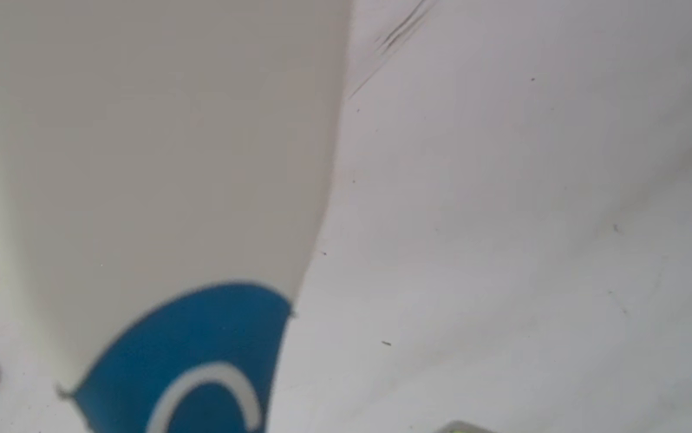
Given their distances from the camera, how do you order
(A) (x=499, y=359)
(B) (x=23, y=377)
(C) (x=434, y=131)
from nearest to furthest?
(A) (x=499, y=359) → (C) (x=434, y=131) → (B) (x=23, y=377)

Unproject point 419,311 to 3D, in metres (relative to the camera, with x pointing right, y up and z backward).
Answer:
(0.028, -0.038, -0.256)

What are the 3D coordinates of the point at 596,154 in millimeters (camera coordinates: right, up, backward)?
(89, 20, -249)

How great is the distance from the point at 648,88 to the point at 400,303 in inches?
4.54

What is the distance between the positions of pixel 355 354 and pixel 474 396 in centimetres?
5.0

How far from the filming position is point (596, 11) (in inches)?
10.24

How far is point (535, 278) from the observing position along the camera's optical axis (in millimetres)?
246

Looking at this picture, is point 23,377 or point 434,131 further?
point 23,377

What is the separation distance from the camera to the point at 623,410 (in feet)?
0.750

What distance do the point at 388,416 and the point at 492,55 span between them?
0.148 meters

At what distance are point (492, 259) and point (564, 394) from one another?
0.174 feet

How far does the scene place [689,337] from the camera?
0.228 m

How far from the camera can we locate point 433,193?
0.265 metres

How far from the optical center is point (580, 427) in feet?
0.758

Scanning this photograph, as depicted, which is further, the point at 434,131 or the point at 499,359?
the point at 434,131

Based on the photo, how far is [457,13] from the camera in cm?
27.8

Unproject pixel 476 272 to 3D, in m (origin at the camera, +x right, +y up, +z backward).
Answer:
(0.049, -0.022, -0.253)

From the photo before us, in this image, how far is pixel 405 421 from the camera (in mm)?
249

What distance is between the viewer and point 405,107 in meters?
0.276

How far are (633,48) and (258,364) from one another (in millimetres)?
233

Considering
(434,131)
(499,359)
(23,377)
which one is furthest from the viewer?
(23,377)

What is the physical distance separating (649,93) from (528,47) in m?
0.046
